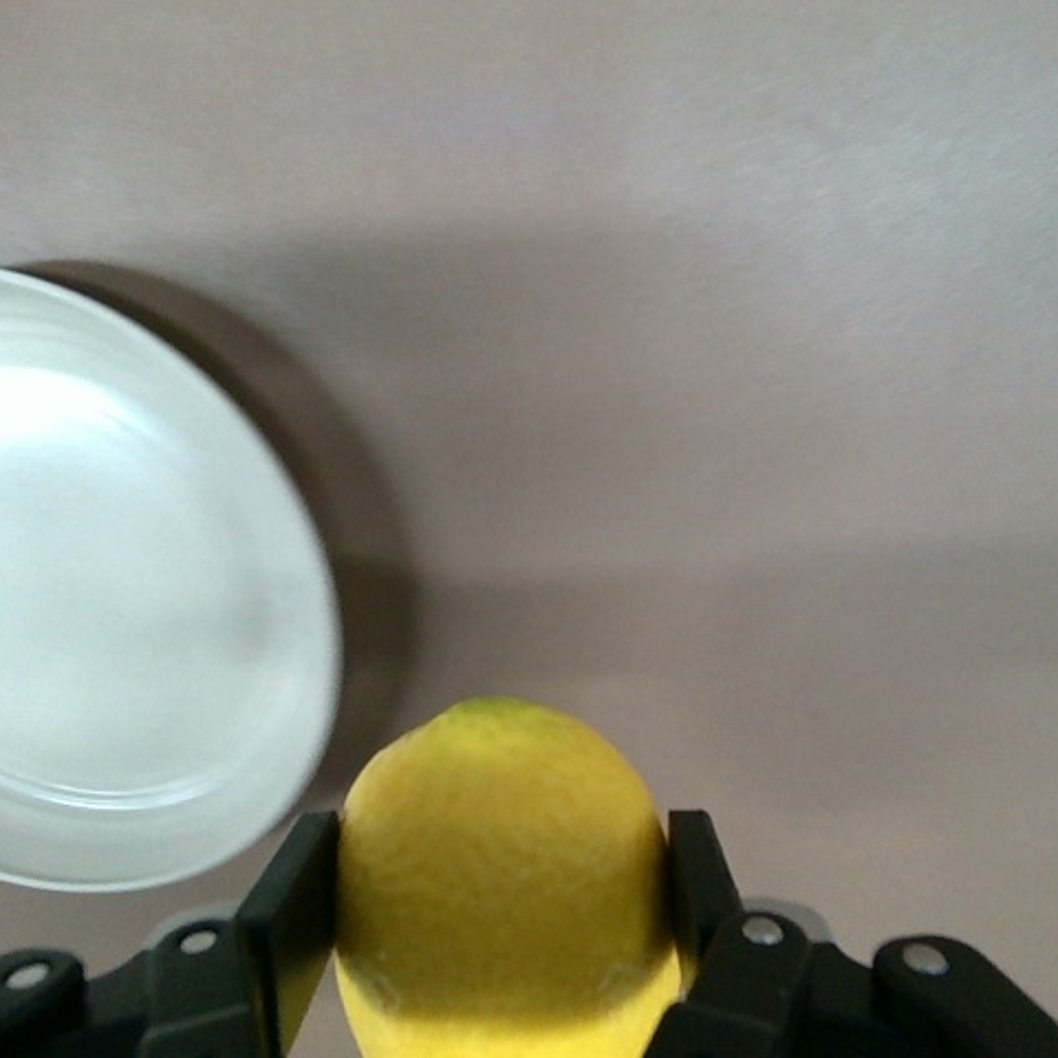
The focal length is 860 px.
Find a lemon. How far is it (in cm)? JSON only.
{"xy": [503, 904], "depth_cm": 12.3}
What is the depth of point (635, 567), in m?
0.245
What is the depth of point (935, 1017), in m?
0.094
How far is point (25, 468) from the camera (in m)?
0.245
